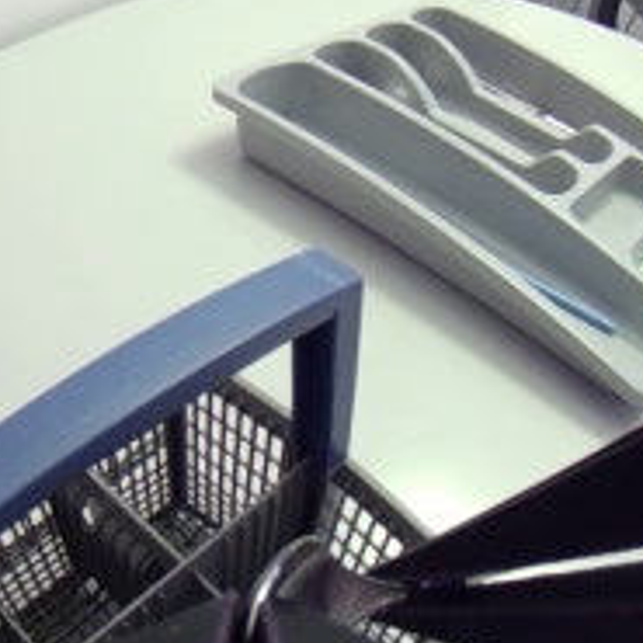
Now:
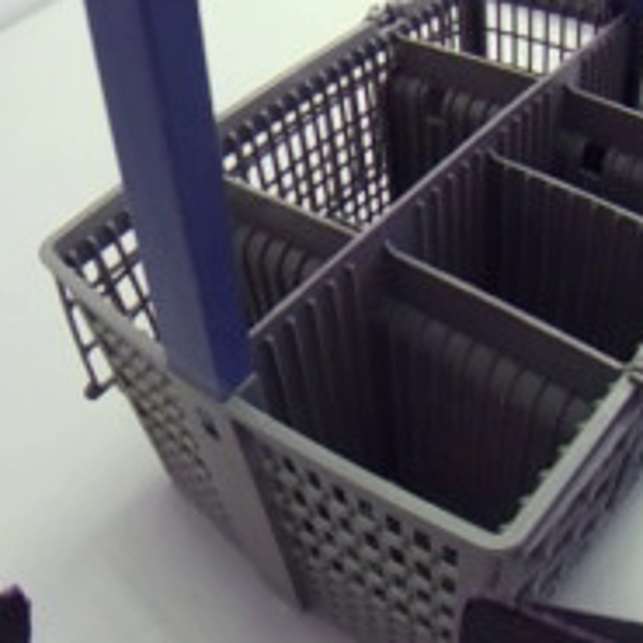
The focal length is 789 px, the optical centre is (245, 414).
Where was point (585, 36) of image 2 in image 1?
[268, 456]
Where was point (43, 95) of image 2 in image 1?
out of view
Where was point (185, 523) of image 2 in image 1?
out of view
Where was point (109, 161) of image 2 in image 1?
out of view
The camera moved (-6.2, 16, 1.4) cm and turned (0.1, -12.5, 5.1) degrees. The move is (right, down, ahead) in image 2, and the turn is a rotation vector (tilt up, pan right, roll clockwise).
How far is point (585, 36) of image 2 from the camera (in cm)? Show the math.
Match in image 1: (268, 456)
Lens distortion: too large to triangulate
Depth by eye: about 26.2 cm
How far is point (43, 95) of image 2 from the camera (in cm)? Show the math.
Match in image 1: out of view, so can't triangulate
Depth by eye: about 52.4 cm
